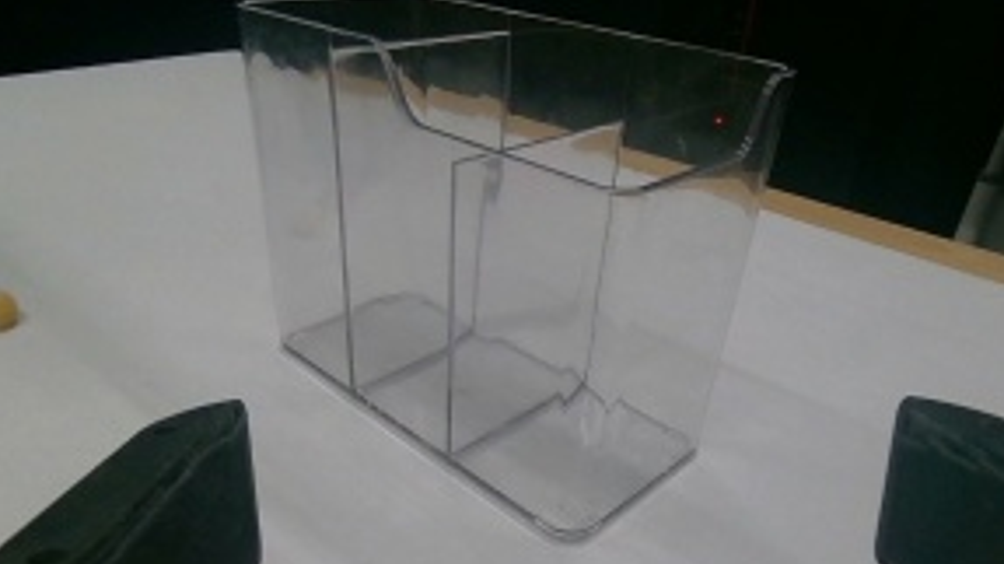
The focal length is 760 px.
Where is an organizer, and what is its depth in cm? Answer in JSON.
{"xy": [515, 159], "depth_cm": 14.2}
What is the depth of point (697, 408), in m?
0.194
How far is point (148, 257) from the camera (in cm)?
29.4
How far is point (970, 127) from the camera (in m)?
1.461
